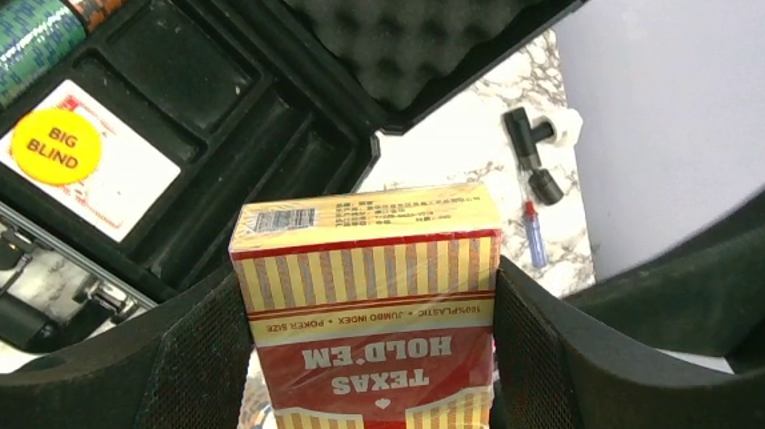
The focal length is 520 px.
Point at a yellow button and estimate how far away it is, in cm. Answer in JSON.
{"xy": [56, 147], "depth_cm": 32.5}
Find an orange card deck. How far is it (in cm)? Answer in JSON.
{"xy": [368, 287], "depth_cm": 13.0}
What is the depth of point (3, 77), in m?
0.30
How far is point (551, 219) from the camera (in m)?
0.68
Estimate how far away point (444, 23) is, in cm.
41.7
